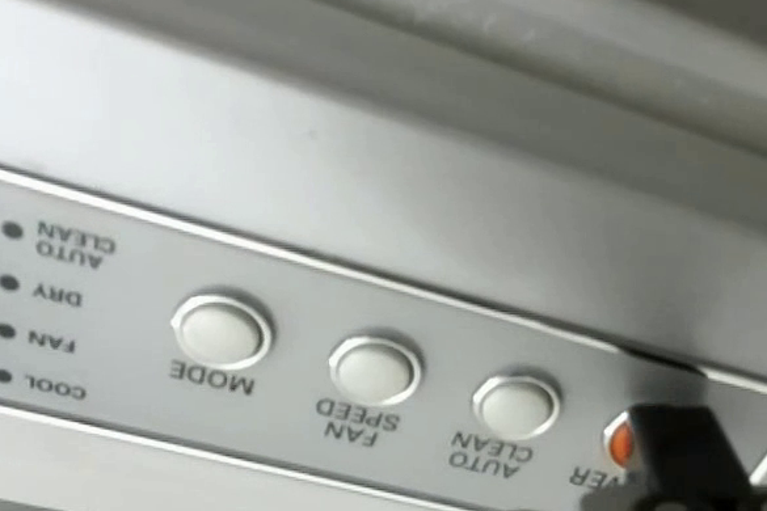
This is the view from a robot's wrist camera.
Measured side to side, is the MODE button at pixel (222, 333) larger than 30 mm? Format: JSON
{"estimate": false}
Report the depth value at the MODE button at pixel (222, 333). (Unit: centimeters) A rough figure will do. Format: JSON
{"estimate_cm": 15}
